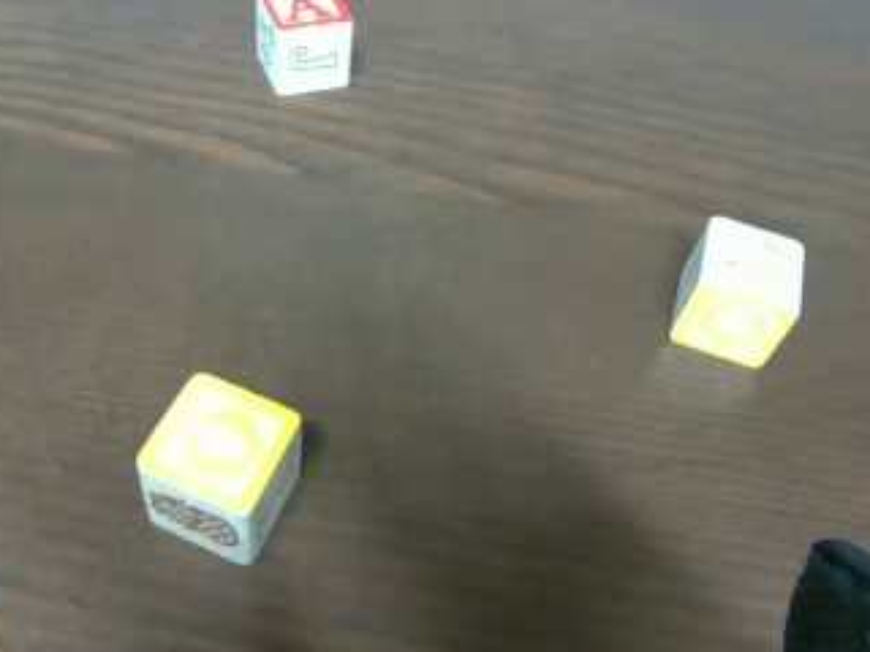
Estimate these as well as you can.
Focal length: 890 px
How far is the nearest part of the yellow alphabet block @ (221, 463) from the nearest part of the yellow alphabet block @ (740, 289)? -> 0.125 meters
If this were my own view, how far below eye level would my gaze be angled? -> 52°
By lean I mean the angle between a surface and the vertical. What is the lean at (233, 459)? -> 87°
